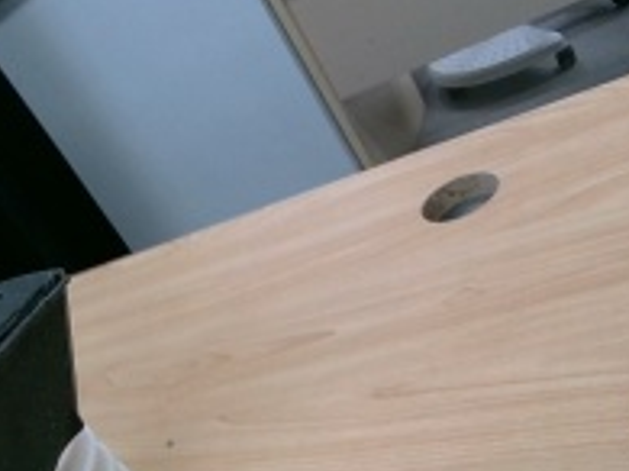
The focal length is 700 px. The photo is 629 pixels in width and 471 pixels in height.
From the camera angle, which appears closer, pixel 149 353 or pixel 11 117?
pixel 149 353

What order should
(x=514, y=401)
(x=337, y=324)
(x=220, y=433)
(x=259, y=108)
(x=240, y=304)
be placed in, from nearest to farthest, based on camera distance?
(x=514, y=401) < (x=220, y=433) < (x=337, y=324) < (x=240, y=304) < (x=259, y=108)

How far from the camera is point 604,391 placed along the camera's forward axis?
0.26 meters

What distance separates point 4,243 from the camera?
5.652 feet

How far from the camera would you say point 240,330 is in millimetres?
430

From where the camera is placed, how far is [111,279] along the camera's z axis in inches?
24.66

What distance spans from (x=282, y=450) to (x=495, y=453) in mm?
104

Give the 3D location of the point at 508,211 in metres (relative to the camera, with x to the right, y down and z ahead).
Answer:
(0.106, -0.013, 0.387)

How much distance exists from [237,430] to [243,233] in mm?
227

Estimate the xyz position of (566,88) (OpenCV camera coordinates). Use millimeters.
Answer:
(636, -371, 1801)

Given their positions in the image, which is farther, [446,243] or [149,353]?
[149,353]

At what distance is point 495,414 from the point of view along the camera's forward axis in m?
0.27

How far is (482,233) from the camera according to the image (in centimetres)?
38.2

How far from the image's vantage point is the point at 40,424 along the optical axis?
0.08 meters

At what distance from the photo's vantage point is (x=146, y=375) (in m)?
0.44

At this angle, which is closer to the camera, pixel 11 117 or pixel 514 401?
pixel 514 401

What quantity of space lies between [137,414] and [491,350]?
0.710ft

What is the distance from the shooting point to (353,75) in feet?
5.33

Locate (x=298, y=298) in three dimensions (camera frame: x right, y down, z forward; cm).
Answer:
(-1.0, 3.8, 42.7)

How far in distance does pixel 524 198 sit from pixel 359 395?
149 mm

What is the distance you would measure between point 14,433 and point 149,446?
319mm

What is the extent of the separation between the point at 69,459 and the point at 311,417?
0.366ft

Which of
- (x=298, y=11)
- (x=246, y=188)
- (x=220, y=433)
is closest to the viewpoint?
(x=220, y=433)
